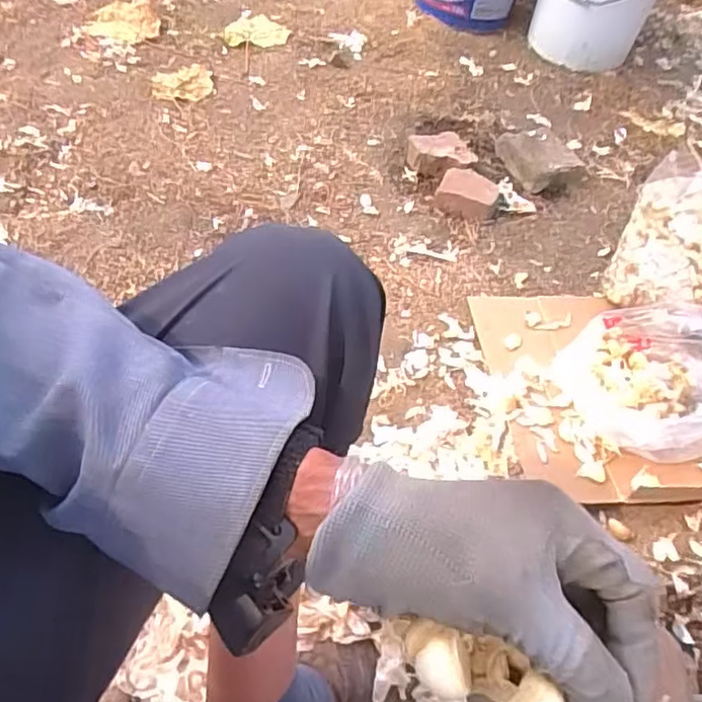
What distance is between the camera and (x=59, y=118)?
1.291 meters

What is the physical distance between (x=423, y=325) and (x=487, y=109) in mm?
751

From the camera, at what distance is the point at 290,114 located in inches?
55.85

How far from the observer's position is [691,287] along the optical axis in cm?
105.9

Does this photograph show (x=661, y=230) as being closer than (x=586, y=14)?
Yes

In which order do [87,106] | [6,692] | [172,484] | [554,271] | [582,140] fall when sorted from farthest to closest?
[582,140]
[87,106]
[554,271]
[6,692]
[172,484]

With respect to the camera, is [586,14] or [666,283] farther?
[586,14]

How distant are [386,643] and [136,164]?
97.7cm

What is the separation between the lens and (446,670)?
0.896 feet

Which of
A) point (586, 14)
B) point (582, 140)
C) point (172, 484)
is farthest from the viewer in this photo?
point (586, 14)

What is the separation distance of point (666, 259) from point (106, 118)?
1.146m

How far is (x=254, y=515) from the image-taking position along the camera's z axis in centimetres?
27.6

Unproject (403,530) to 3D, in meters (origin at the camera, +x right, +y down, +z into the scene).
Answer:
(0.021, 0.072, 0.263)

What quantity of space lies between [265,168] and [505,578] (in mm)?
1133

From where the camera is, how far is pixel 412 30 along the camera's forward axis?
1.728 meters

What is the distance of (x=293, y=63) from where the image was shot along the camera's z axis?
5.128ft

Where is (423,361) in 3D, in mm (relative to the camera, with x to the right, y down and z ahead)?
(115, 14, 1018)

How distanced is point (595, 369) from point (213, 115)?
973 mm

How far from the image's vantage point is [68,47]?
1.493 meters

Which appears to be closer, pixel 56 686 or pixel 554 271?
pixel 56 686

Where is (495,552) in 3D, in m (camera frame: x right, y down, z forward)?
(0.058, 0.081, 0.264)

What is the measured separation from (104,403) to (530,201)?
1.186 meters

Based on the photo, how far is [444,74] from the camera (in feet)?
5.309
